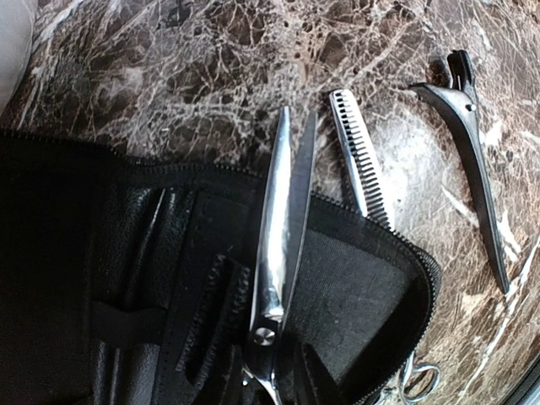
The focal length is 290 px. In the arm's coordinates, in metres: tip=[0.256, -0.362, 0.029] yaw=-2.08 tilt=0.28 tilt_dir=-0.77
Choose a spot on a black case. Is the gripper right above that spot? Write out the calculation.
Black case: pixel (128, 253)
Spot straight below the gripper: (269, 356)
Offset right in the picture ~ -0.045 m
Offset up in the picture ~ 0.040 m
Picture right, in the arm's axes = (cos(yaw), sin(yaw)) = (cos(-2.08), sin(-2.08)) = (-0.487, -0.873)
Picture up, in the arm's axes = (-sin(yaw), cos(yaw)) = (0.873, -0.487)
Move = offset right * picture right + offset up * picture up = -0.045 * (-0.487, -0.873) + 0.040 * (0.873, -0.487) = (0.057, 0.020) m
New position = tip + move = (0.256, -0.362) + (0.057, 0.020) = (0.313, -0.342) m
Distance to move = sqrt(0.057**2 + 0.020**2) = 0.060 m
Lined up (within 0.02 m)? 0.060 >= 0.02, so no
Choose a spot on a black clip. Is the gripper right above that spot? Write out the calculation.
Black clip: pixel (454, 103)
Spot straight below the gripper: (269, 356)
Offset right in the picture ~ 0.065 m
Offset up in the picture ~ 0.088 m
Picture right, in the arm's axes = (cos(yaw), sin(yaw)) = (cos(-2.08), sin(-2.08)) = (-0.487, -0.873)
Picture up, in the arm's axes = (-sin(yaw), cos(yaw)) = (0.873, -0.487)
Move = offset right * picture right + offset up * picture up = 0.065 * (-0.487, -0.873) + 0.088 * (0.873, -0.487) = (0.045, -0.100) m
New position = tip + move = (0.256, -0.362) + (0.045, -0.100) = (0.301, -0.462) m
Distance to move = sqrt(0.045**2 + (-0.100)**2) = 0.110 m
Lined up (within 0.02 m)? 0.110 >= 0.02, so no
